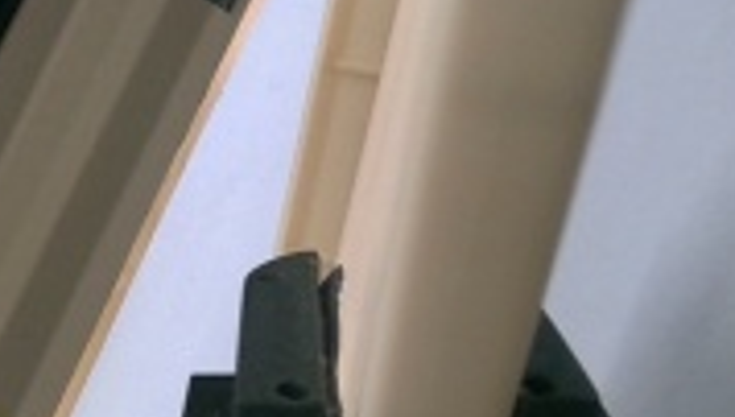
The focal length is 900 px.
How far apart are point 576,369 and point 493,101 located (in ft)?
0.103

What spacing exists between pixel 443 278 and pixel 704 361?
109 mm

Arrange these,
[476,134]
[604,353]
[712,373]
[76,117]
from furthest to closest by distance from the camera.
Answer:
[76,117]
[604,353]
[712,373]
[476,134]

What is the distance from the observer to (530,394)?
77 millimetres

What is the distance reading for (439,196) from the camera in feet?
0.212

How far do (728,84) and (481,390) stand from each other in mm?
138

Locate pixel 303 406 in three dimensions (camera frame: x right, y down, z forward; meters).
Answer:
(-0.006, 0.017, 0.076)

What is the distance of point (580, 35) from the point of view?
61mm

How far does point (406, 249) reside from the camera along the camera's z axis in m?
0.066

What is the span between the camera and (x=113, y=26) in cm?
146.4

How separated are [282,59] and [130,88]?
3.781 feet

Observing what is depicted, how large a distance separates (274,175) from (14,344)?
1.198 metres

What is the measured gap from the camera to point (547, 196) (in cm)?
6.5

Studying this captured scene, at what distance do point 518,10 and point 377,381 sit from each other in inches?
1.15

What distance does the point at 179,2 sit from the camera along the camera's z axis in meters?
1.523

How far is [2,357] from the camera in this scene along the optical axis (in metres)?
1.384

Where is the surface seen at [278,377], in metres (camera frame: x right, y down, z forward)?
(-0.008, 0.015, 0.080)

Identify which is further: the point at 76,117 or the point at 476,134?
the point at 76,117

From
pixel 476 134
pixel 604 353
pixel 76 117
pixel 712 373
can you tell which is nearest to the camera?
pixel 476 134

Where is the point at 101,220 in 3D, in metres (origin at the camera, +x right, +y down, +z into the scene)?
(-0.447, 0.021, 1.466)

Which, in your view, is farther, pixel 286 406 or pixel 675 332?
pixel 675 332

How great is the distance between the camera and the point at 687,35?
0.669ft
